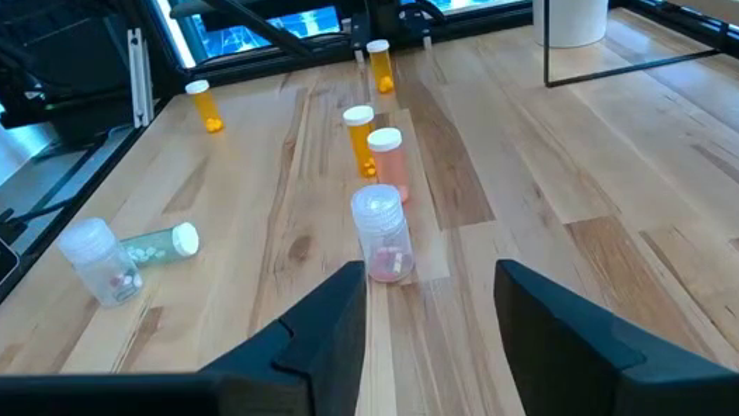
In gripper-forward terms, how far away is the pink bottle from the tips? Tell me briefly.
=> 24.4 cm along the approach axis.
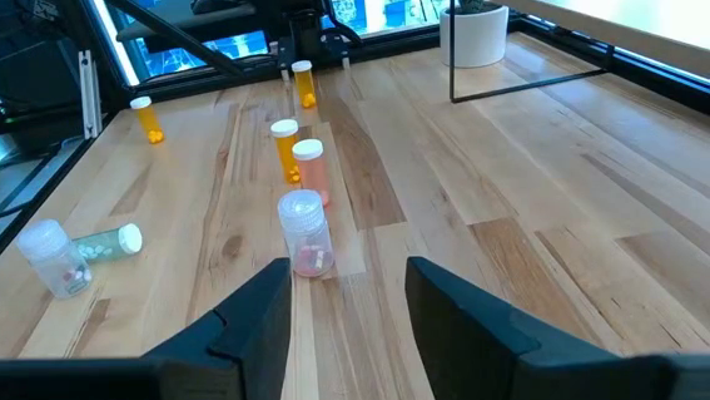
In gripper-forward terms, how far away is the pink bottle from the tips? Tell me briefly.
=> 24.4 cm along the approach axis.
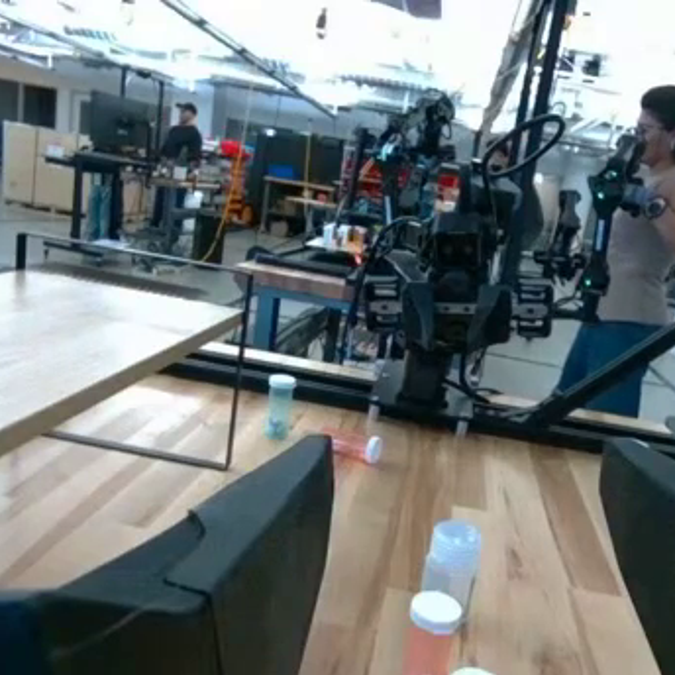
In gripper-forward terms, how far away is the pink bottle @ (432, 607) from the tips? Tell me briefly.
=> 16.4 cm along the approach axis.
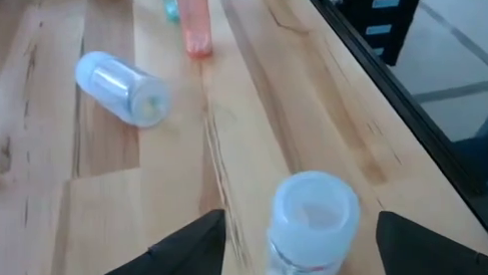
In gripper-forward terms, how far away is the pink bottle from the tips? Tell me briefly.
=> 16.6 cm along the approach axis.
